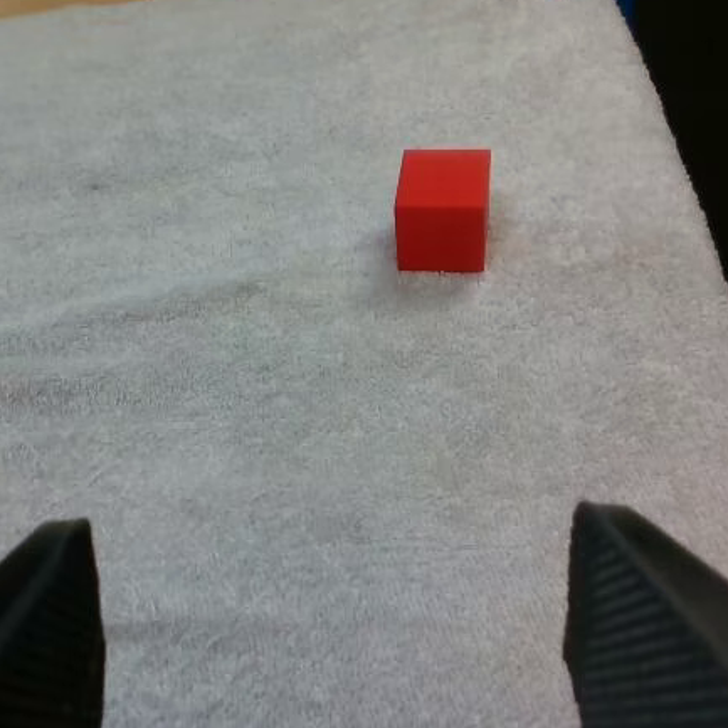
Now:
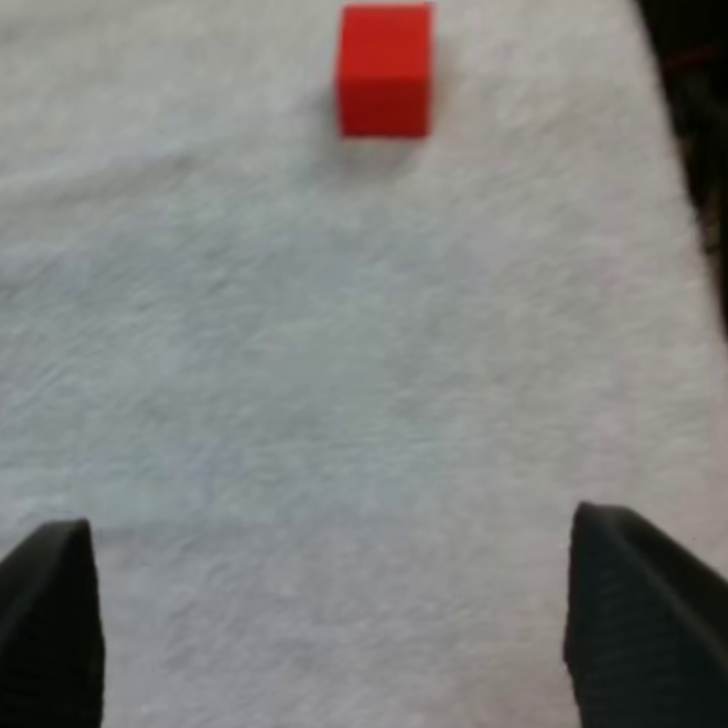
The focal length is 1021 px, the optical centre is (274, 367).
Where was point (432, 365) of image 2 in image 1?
[483, 475]
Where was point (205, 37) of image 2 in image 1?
[273, 188]
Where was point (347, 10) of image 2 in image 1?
[408, 154]
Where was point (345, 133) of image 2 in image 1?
[403, 266]
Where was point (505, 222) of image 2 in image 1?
[559, 347]
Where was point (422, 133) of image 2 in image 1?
[478, 269]
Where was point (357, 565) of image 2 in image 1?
[397, 672]
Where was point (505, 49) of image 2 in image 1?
[558, 200]
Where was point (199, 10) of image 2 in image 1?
[268, 167]
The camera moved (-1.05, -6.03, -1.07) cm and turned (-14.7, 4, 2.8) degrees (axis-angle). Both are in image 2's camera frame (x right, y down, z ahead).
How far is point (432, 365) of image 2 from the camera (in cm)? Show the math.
In image 1: (483, 475)
Lens distortion: small
Without the rotation = (483, 475) rotated by (14.7, -4, -2.8) degrees = (409, 203)
Disparity in y = 203 - 365 = -162 px
Pixels from centre = 203 - 367 = -164 px
Depth = (focal length * move down - pixels from centre * move ahead) / disparity = (1021 * (-6.03) - (-164) * (-1.07)) / (-162) = (-6156.63 - 175.48) / (-162) = -6332.11 / (-162) = 39.1 cm
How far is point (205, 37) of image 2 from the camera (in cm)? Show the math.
In image 1: (273, 188)
Lens distortion: small
Without the rotation = (273, 188) rotated by (14.7, -4, -2.8) degrees = (182, -100)
Disparity in y = -100 - 37 = -137 px
Pixels from centre = -100 - 367 = -467 px
Depth = (focal length * move down - pixels from centre * move ahead) / disparity = (1021 * (-6.03) - (-467) * (-1.07)) / (-137) = (-6156.63 - 499.69) / (-137) = -6656.32 / (-137) = 48.6 cm
